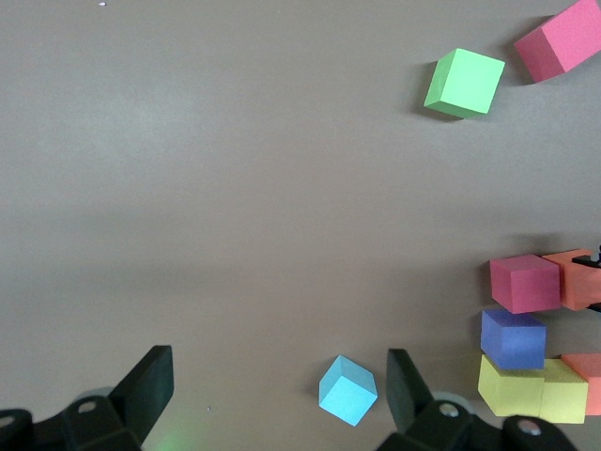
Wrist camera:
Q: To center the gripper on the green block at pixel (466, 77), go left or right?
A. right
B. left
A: A
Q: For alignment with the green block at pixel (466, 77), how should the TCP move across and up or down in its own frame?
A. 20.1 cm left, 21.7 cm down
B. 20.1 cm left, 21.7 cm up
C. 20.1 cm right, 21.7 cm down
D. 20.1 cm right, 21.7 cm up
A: D
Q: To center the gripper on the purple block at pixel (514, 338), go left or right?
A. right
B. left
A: A
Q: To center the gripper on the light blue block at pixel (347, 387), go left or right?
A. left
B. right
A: B
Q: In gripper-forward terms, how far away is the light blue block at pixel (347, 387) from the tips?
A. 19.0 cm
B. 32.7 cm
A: B
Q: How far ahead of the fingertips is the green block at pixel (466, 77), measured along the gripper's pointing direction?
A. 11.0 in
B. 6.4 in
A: A
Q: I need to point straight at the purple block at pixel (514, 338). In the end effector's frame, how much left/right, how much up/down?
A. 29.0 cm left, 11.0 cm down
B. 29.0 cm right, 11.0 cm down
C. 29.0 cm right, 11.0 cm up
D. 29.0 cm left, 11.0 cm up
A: B
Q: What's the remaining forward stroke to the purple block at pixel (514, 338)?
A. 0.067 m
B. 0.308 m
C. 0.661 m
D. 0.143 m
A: B
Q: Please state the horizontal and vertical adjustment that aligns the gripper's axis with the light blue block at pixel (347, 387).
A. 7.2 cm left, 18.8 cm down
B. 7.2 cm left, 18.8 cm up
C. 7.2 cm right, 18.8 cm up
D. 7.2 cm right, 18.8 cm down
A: D
